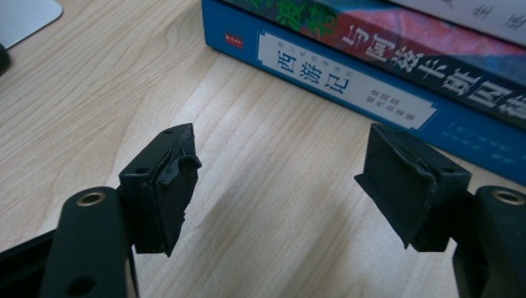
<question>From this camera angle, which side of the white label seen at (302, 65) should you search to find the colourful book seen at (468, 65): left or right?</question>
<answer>right</answer>
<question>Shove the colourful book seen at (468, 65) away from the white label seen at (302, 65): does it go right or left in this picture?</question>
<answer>right</answer>
